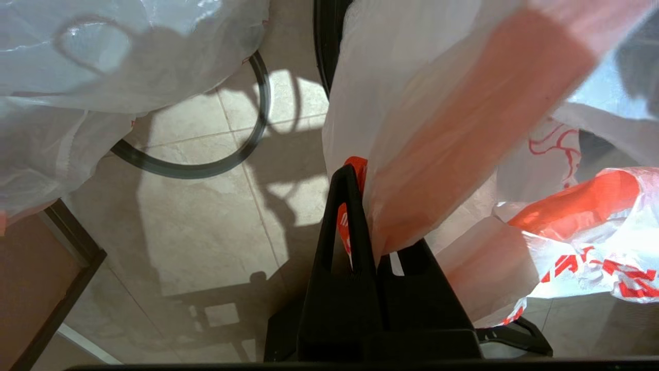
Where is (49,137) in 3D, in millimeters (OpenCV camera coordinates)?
(-294, -53, 361)

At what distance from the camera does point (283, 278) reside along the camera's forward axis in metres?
0.691

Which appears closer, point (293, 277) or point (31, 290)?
point (31, 290)

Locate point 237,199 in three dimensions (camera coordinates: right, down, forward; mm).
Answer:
(-150, 20, 576)

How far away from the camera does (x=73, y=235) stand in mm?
559

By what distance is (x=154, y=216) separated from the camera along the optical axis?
0.583 metres

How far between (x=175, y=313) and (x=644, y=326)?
4.030ft

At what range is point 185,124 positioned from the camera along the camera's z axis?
0.502m

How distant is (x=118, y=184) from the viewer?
1.804ft

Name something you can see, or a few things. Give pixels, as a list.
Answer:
- red-orange hem [463, 118]

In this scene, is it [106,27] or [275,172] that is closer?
[106,27]

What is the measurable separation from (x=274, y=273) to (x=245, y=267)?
0.060m

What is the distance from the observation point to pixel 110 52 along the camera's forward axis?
0.343 metres

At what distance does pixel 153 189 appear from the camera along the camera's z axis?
1.821 ft

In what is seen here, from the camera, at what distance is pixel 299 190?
1.889 ft

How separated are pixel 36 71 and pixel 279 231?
1.320 feet

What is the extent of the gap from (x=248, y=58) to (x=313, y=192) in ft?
0.799
